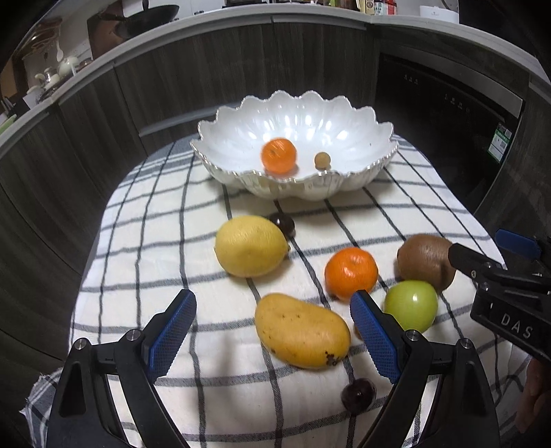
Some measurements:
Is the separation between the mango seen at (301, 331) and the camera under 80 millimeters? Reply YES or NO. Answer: NO
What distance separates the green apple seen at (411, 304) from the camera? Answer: 125 millimeters from the camera.
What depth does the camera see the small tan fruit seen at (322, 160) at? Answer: I'd estimate 271 millimeters.
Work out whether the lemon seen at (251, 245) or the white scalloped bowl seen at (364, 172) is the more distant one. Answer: The white scalloped bowl is further.
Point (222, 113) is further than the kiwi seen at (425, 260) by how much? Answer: Close to 167 millimeters.
